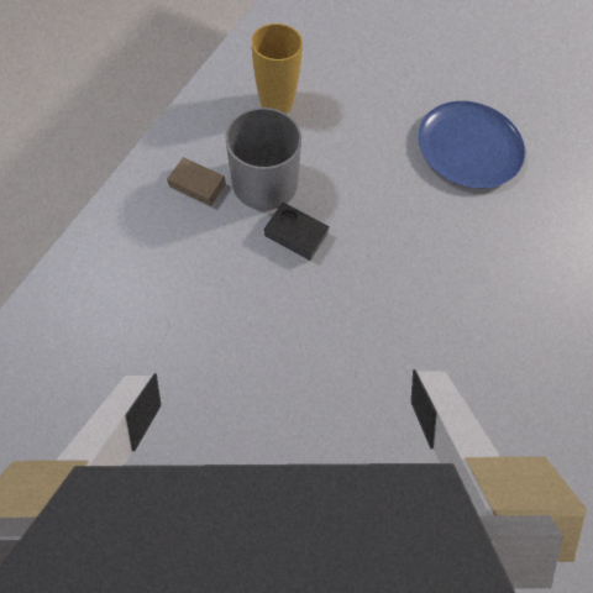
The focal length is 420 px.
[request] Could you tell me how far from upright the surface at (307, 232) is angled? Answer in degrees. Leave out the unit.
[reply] 90
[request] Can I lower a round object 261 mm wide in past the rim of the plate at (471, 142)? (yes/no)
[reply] No.
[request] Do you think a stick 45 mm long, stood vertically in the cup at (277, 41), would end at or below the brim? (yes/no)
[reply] Yes.
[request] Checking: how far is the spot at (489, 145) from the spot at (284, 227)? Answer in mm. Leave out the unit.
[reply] 310
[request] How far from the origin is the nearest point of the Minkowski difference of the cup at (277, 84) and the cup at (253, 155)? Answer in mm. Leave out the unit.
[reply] 56
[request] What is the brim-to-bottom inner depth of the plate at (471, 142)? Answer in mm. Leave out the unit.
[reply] 8
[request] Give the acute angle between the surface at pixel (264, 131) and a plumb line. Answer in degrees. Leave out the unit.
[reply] 0
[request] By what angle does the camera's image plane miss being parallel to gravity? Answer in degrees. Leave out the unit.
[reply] 69
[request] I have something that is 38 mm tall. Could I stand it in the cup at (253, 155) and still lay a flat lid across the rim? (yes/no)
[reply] Yes.
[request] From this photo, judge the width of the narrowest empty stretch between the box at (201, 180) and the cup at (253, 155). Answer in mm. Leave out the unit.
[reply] 8
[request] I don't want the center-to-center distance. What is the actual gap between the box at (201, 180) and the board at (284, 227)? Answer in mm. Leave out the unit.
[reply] 77
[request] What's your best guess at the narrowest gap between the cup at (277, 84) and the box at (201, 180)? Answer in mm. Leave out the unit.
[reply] 120
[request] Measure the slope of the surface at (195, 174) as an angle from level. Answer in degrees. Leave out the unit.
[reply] 0
